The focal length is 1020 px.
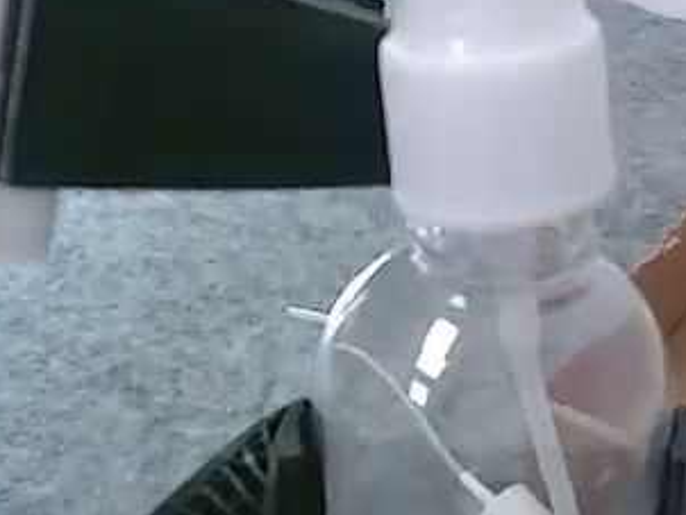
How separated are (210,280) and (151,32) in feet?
1.13

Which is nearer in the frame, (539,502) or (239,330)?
(539,502)

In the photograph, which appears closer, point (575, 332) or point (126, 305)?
point (575, 332)

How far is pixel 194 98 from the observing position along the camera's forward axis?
0.12 meters

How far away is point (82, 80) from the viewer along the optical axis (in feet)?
0.38

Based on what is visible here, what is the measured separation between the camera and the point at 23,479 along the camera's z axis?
1.256 feet

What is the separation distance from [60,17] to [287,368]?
0.31m

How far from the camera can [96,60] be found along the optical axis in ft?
0.38

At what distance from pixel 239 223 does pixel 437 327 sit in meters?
0.39

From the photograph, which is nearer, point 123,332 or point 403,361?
point 403,361

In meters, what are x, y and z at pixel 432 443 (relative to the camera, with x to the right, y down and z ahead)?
(0.010, 0.020, 0.112)

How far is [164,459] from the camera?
382mm

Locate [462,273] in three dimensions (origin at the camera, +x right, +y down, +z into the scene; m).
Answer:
(0.012, 0.002, 0.106)

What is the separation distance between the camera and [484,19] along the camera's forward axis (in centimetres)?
9.2

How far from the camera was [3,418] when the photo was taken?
0.40m

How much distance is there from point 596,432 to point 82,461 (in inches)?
12.03

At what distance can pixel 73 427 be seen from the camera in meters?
0.40

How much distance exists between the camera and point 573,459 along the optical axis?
110 millimetres

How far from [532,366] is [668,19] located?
610mm

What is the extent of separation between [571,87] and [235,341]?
34.1cm

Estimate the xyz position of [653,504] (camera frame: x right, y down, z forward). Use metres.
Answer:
(0.036, 0.029, 0.117)
